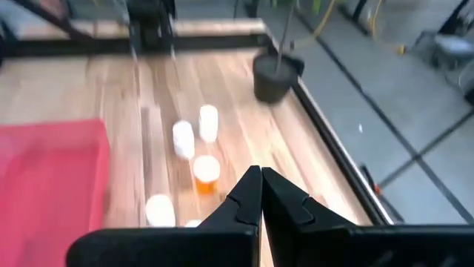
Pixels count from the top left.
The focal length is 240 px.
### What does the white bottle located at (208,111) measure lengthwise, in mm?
86 millimeters or so.

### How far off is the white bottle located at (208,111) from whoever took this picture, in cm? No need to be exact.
Somewhere near 49 centimeters.

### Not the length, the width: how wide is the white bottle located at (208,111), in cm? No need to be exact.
About 4 centimeters, judging by the image.

